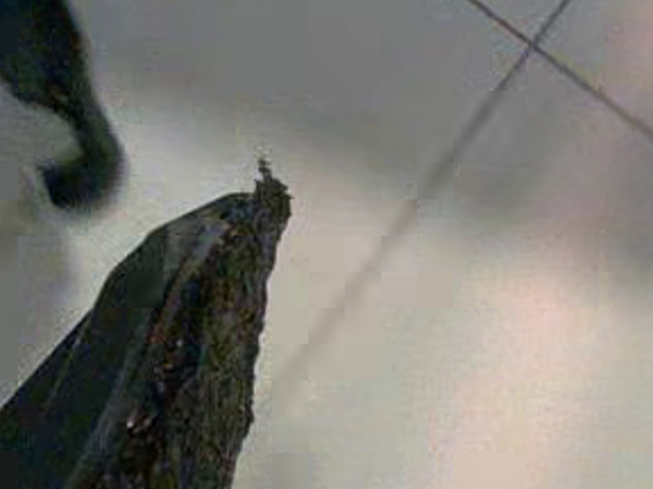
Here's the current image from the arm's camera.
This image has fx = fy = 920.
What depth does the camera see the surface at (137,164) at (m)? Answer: The depth is 0.630m.
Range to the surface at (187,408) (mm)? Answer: That's 87mm.
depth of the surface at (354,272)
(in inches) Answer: Close to 27.5in.
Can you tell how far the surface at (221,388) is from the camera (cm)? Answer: Somewhere near 9.6cm.
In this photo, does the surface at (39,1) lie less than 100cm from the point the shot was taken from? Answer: yes
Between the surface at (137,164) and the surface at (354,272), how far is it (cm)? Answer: approx 17.9cm
